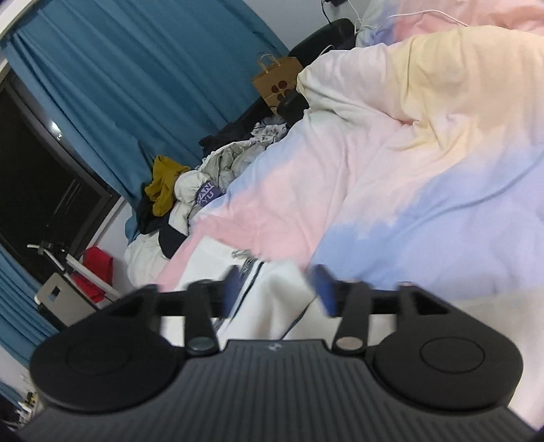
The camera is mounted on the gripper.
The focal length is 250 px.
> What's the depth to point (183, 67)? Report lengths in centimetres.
126.4 cm.
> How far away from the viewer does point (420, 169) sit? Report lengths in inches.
9.1 in.
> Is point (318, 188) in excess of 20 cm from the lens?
Yes.
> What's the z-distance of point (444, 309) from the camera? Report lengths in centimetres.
6.3 cm.
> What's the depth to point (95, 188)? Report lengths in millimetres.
1429 mm.
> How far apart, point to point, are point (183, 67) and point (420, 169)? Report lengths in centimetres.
151.2 cm.
